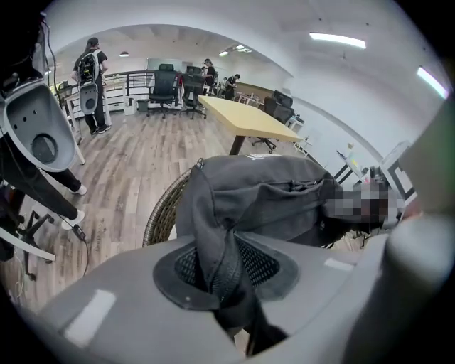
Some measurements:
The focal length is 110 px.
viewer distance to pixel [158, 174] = 102.3 cm
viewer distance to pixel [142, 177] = 92.9 cm
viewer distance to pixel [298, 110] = 299.7 cm
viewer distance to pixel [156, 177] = 99.6 cm
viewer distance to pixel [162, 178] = 100.8 cm
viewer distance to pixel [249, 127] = 43.0 cm
